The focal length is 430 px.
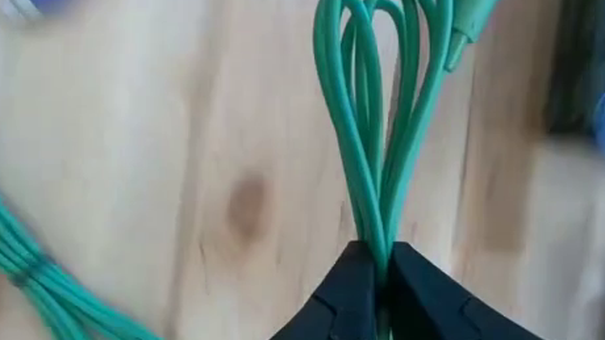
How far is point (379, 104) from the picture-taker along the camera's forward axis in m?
0.101

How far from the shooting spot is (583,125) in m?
0.184

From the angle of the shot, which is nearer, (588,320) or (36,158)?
(36,158)

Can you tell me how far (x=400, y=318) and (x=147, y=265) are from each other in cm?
15.8

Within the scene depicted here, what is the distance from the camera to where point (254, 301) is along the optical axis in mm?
211

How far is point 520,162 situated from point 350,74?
178mm

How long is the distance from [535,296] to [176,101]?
22.1cm

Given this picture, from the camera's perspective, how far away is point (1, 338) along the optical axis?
0.198m

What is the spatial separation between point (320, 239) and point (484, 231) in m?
0.093

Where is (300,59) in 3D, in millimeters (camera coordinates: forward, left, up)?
(223, 0, 57)

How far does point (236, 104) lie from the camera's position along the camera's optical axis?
21.8cm

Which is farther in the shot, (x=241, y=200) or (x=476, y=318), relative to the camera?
(x=241, y=200)

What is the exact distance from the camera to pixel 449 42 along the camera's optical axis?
0.098 meters

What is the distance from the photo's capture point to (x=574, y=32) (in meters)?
0.210

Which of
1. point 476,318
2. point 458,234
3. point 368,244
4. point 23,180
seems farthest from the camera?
point 458,234

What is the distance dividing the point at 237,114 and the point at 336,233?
0.255ft

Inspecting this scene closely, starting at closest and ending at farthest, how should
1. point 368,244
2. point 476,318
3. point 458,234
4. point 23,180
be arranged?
point 476,318 < point 368,244 < point 23,180 < point 458,234

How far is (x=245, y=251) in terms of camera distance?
0.698 ft

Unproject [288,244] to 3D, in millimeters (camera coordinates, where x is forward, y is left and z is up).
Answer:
(215, 6, -38)

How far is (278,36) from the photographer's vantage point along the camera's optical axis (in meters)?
0.222

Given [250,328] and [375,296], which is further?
[250,328]

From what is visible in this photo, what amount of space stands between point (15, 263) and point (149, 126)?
8.1cm

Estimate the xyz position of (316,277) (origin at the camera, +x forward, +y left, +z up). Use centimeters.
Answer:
(21.6, -0.7, -5.5)
